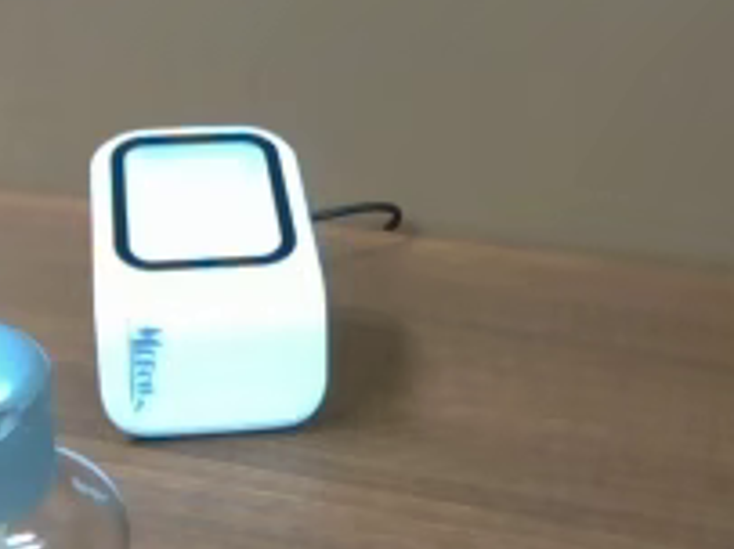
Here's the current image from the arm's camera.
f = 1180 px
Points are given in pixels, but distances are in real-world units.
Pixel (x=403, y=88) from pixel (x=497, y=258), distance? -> 0.102 metres
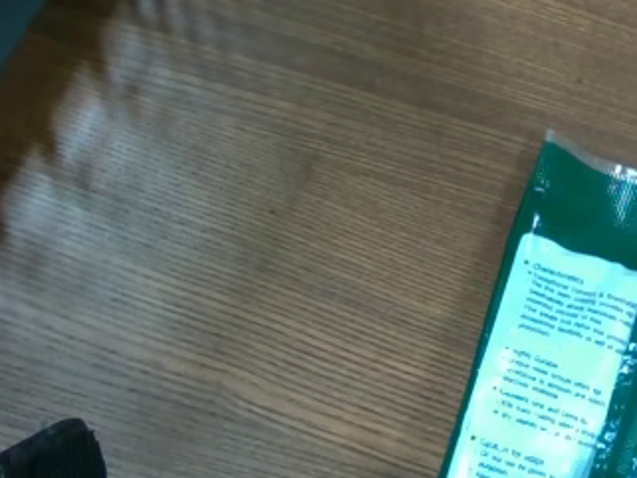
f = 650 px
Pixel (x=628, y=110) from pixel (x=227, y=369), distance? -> 0.197 metres
